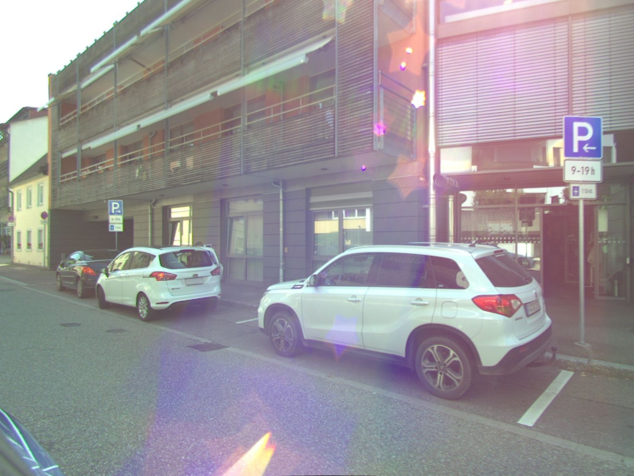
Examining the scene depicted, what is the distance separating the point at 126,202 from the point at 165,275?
10.3 m

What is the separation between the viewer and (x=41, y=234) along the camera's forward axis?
78.4 feet

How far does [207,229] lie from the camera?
14849 mm

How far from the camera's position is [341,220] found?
10818 mm

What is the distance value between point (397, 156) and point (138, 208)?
14165 mm

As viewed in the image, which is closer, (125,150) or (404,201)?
(404,201)

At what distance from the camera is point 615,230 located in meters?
10.9

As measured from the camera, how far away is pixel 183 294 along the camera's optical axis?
8519mm

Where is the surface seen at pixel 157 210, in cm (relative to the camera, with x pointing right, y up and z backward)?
(-690, 114, -1737)

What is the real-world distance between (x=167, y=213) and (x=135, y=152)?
5.89 metres

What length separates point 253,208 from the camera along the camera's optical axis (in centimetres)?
1395

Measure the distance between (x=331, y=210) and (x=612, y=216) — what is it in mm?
8079

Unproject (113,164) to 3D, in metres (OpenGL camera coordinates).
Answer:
(-10.41, 3.65, -20.65)

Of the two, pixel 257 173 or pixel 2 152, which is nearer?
pixel 257 173

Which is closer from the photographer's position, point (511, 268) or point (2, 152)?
point (511, 268)

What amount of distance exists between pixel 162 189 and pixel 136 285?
5.90 metres

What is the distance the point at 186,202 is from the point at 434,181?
10358 mm

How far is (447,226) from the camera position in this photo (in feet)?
32.4

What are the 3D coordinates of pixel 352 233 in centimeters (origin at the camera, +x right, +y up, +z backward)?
(99, 12, -1096)

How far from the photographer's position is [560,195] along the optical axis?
11162mm

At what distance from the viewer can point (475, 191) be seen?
11.8 m

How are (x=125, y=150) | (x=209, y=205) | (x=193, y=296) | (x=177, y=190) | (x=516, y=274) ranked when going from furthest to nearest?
(x=125, y=150) > (x=209, y=205) > (x=177, y=190) > (x=193, y=296) > (x=516, y=274)

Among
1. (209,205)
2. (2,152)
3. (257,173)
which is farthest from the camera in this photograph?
(2,152)
